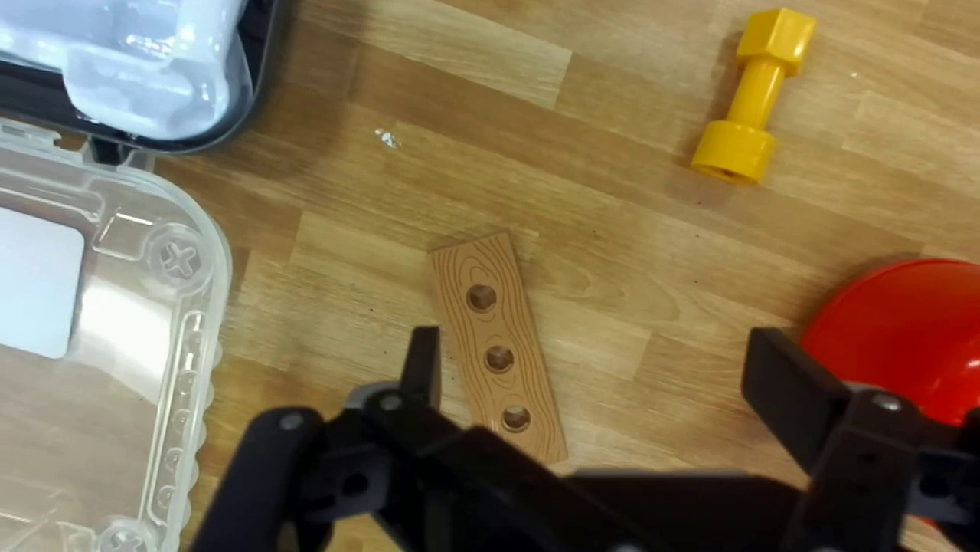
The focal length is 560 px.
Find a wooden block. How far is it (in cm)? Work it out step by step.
Position in the image: (488, 323)
Endpoints: (459, 366), (538, 344)
Span in the image = √((538 - 459)² + (366 - 344)²) = 82 px
Physical span ≈ 3.8 cm
Distance = focal length × physical span / span in the image = 560 × 3.8 / 82 = 26.0 cm
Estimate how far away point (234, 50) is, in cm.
21.1
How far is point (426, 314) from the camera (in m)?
0.266
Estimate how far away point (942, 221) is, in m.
0.255
